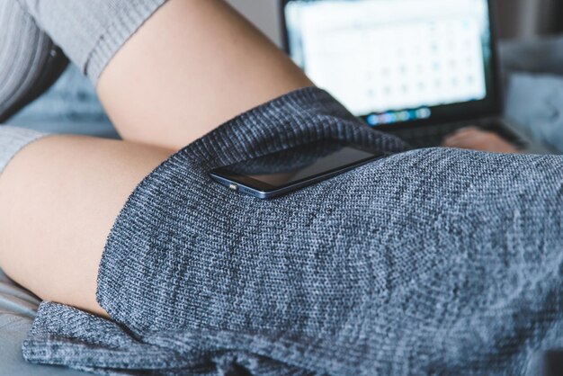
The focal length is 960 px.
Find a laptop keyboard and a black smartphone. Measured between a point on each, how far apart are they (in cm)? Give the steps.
Laptop keyboard: pixel (449, 129), depth ≈ 133.8 cm
Black smartphone: pixel (293, 168), depth ≈ 77.7 cm
Gap across the image ≈ 23.3 cm
Depth gap = 133.8 - 77.7 = 56.1 cm
Distance = sqrt(gap across the image^2 + depth gap^2) = sqrt(23.3^2 + 56.1^2) = 60.7 cm
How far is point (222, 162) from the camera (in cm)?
77.7
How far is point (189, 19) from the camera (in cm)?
82.1
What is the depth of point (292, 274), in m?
0.688
